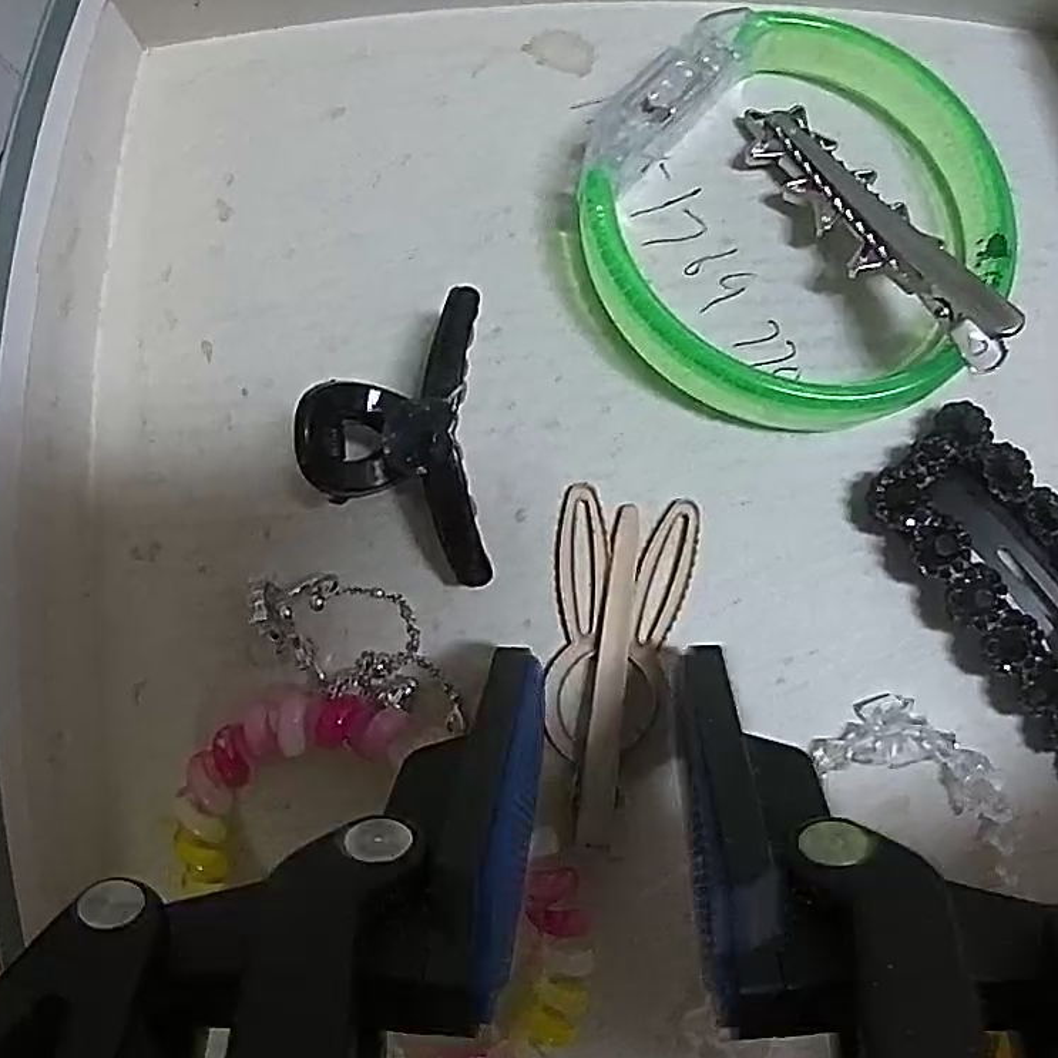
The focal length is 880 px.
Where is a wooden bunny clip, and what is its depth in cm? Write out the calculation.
Location: (621, 591)
Endpoints: (583, 845), (632, 505)
Size in pixels = √((632 - 583)² + (845 - 505)²) = 344 px
Actual size ≈ 5.4 cm
Distance from the camera = focal length · actual size / size in pixels = 880 · 5.4 / 344 = 13.8 cm
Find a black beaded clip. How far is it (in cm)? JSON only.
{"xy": [1017, 571], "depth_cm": 13.4}
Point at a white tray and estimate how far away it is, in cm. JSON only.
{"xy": [289, 121], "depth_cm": 15.0}
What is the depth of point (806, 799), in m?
0.091
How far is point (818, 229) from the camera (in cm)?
14.9
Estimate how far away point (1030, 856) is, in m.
0.132
